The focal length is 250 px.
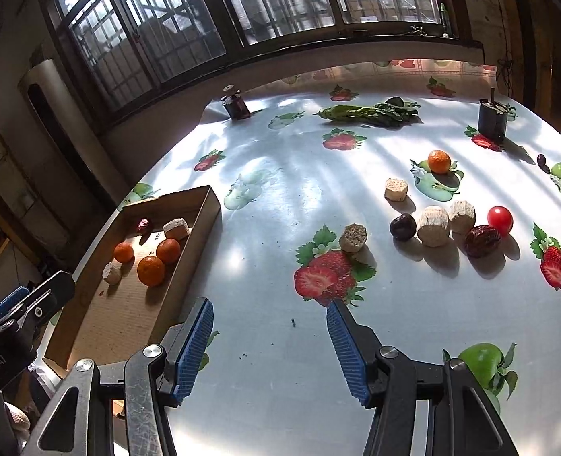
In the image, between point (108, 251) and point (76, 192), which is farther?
point (76, 192)

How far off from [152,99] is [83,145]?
2.099 ft

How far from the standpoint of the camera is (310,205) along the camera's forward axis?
29.4 centimetres

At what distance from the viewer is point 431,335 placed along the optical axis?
15.1 centimetres

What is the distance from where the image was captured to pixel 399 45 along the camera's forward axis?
849mm

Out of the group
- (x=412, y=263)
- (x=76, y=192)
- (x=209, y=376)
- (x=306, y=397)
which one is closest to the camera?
(x=306, y=397)

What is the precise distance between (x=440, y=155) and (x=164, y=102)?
5.291 ft

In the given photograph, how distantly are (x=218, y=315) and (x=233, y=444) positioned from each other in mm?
122

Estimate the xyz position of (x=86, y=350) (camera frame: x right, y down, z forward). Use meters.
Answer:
(-0.254, 0.159, 0.219)

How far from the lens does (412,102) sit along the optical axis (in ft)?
1.439

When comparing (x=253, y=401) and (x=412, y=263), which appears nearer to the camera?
(x=253, y=401)

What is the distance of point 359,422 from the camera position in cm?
12.4

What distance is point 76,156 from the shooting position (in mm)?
1293

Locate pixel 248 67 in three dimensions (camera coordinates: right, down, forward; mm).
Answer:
(-163, -869, 1118)

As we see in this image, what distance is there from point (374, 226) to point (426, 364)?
0.608ft

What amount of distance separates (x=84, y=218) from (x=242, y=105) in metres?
1.740

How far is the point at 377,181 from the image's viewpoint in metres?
0.289

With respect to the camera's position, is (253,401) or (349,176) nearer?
(253,401)

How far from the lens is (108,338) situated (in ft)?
0.740

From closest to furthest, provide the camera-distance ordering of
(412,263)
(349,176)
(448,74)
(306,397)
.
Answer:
(306,397), (412,263), (349,176), (448,74)

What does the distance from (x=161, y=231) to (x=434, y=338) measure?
0.368 meters

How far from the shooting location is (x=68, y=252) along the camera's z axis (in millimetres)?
1112

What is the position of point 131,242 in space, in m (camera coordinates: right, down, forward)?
(-0.247, 0.021, 0.358)
